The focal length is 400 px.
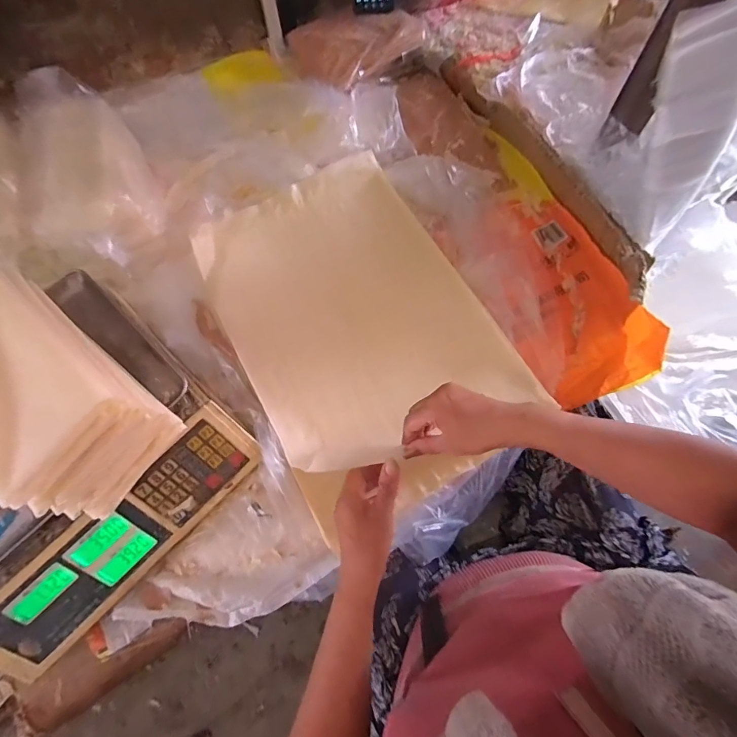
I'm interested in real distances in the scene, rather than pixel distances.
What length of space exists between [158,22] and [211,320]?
782mm

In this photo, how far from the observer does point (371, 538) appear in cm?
39.5

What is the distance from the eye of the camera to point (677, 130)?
422 millimetres

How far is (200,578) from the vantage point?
0.465m

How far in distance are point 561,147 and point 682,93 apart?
0.193 meters

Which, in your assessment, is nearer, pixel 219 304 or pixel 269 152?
pixel 219 304

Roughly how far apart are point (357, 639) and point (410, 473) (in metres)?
0.189

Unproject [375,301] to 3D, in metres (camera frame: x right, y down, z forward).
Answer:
(0.010, -0.098, 0.587)

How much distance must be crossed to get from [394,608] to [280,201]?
59.8 centimetres

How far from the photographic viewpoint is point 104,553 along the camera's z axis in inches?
17.25

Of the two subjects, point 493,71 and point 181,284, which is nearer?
point 181,284

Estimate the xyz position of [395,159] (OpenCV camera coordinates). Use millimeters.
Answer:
(45, -354, 685)

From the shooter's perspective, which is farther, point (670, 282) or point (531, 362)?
point (670, 282)

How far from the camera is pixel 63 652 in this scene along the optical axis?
1.417 ft

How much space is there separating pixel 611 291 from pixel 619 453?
32.8 centimetres

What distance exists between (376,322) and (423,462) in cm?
20.5

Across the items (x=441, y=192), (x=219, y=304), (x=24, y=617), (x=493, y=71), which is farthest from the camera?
(x=493, y=71)

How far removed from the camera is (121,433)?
0.366 m

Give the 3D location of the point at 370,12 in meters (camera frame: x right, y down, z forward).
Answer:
(0.004, -0.668, 0.758)

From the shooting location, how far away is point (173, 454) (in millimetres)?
446

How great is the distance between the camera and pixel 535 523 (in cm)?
56.9

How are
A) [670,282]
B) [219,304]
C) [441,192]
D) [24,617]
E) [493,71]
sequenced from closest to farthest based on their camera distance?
[24,617] → [219,304] → [441,192] → [493,71] → [670,282]

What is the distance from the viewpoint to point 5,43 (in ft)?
2.691
